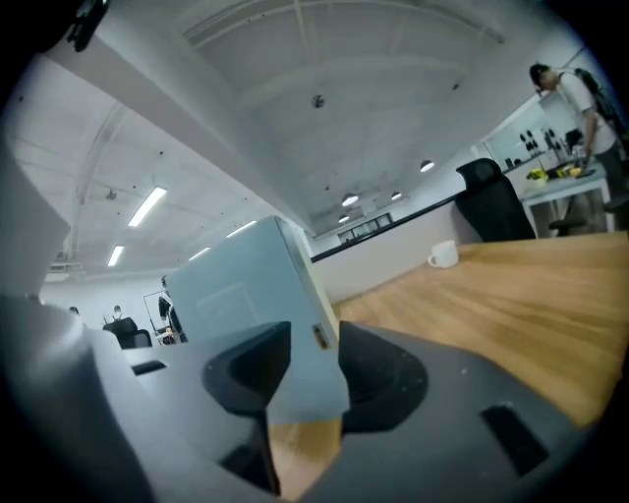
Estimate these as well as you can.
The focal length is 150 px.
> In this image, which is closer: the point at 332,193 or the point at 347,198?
point at 347,198
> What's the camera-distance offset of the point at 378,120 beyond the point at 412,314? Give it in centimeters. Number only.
237
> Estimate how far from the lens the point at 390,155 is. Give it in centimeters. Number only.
416
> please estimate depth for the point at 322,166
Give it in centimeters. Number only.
391
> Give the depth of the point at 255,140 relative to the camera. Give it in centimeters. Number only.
195
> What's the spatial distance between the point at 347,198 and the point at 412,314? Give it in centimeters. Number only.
424
